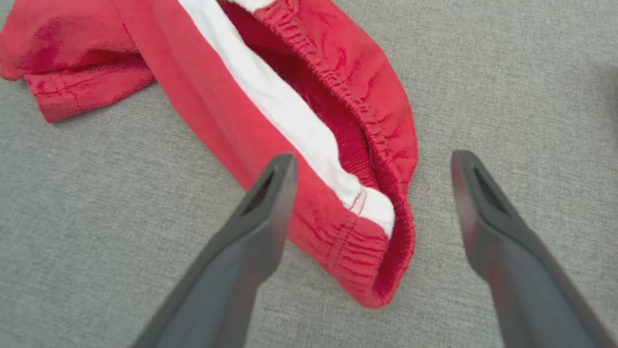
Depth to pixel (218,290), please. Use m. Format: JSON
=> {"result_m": 0.074}
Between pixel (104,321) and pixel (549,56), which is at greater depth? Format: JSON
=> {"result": "pixel (549,56)"}
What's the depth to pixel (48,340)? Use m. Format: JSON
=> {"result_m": 0.187}
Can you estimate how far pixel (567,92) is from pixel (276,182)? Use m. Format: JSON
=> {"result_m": 0.205}
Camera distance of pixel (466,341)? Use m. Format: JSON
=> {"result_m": 0.163}
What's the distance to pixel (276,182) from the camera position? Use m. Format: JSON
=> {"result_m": 0.098}
